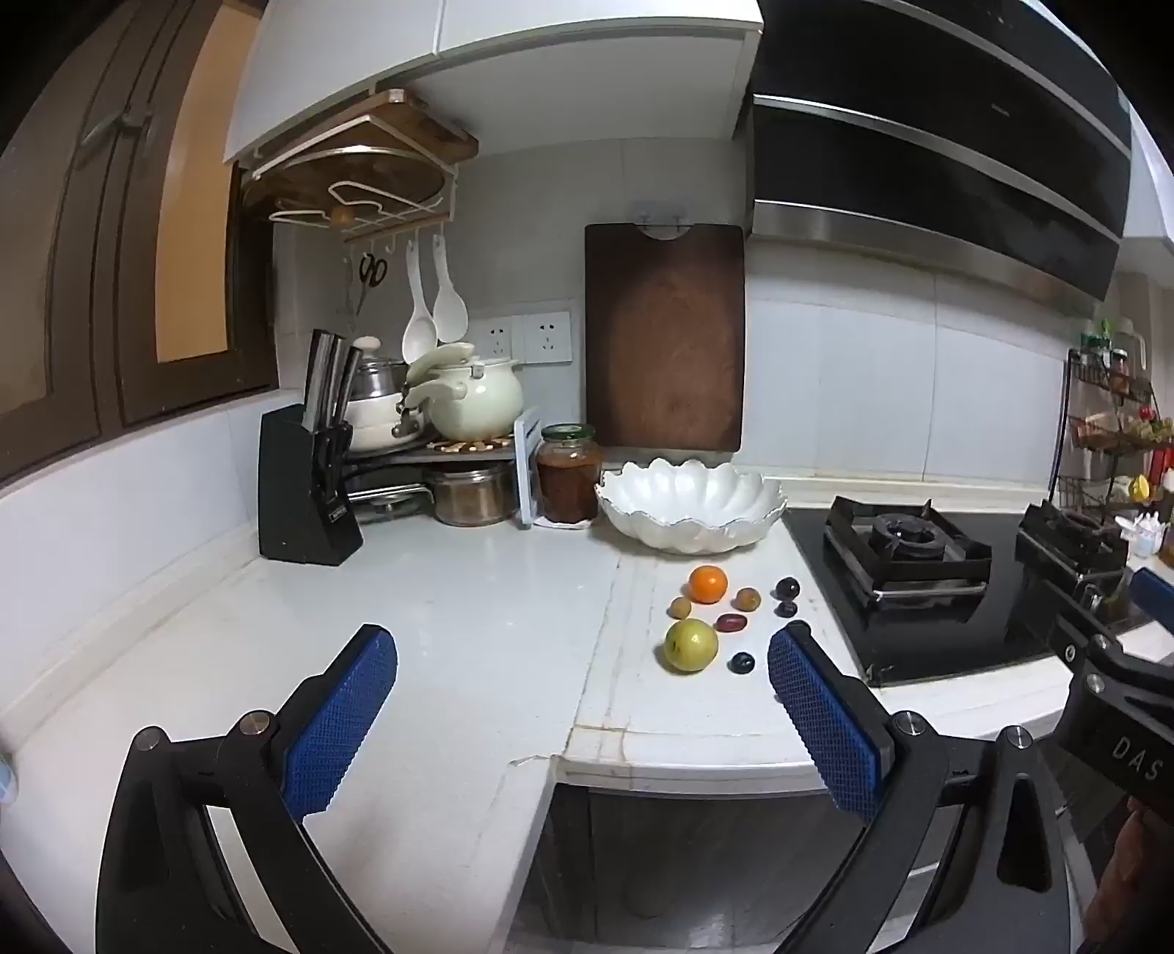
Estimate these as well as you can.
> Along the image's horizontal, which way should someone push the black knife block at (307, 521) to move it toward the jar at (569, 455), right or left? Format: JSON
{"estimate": "right"}
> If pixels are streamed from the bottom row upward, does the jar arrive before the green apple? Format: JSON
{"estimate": "no"}
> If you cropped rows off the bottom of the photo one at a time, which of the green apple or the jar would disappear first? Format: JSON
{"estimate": "the green apple"}
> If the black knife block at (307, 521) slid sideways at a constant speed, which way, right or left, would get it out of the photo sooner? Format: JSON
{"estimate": "left"}
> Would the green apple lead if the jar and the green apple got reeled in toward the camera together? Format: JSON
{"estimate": "yes"}
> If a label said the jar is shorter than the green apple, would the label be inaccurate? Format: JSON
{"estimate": "yes"}
